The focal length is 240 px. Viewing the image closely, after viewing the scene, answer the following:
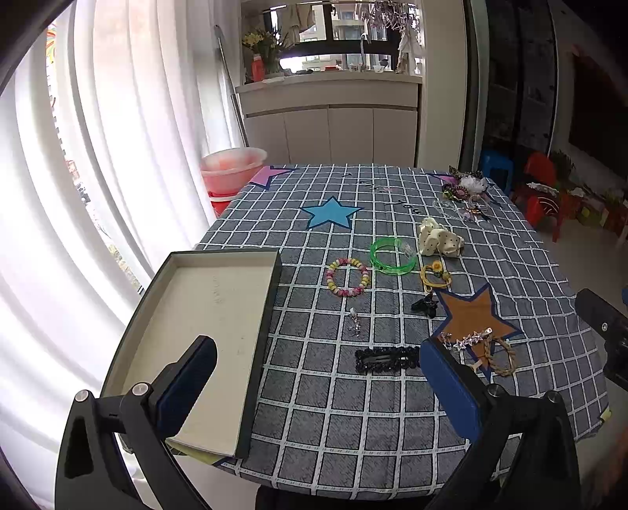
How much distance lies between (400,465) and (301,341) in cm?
18.7

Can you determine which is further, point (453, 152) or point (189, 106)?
point (453, 152)

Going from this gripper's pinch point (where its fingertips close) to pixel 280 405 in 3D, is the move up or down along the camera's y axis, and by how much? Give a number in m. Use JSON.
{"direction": "down", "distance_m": 0.112}

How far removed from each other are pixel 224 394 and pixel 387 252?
1.042 feet

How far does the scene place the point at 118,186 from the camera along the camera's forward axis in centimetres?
55.6

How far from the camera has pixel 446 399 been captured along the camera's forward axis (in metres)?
0.07

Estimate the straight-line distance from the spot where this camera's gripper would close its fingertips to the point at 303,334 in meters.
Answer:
0.17

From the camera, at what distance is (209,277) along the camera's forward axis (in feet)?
1.22

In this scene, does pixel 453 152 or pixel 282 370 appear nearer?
pixel 282 370

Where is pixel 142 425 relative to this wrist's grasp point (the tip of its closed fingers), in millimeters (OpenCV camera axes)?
(-49, 10, -87)

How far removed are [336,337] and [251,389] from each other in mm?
119

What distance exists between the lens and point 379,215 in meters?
0.47

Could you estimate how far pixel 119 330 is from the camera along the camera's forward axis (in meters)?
0.53

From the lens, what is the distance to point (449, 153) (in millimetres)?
1246

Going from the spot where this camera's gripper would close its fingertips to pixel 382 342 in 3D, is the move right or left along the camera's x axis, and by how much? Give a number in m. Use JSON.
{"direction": "right", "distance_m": 0.080}

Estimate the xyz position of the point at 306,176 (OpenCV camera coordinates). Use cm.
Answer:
(-2.8, -25.5, 64.2)

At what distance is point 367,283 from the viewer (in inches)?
13.56

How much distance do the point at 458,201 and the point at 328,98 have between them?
1189 millimetres

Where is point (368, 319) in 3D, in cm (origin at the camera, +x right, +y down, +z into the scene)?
(6.6, 6.5, 30.0)

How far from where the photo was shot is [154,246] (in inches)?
31.93

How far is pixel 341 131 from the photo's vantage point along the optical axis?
138.7 cm

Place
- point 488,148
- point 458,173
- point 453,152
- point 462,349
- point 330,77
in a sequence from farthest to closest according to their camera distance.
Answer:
point 488,148 → point 453,152 → point 330,77 → point 458,173 → point 462,349

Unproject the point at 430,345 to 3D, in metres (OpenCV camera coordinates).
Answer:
(0.049, 0.033, 0.093)

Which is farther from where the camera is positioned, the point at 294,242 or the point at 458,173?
the point at 458,173

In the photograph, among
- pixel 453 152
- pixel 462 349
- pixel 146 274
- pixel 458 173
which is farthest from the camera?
pixel 453 152

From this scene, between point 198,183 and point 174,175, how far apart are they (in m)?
0.16

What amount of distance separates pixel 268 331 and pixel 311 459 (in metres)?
0.16
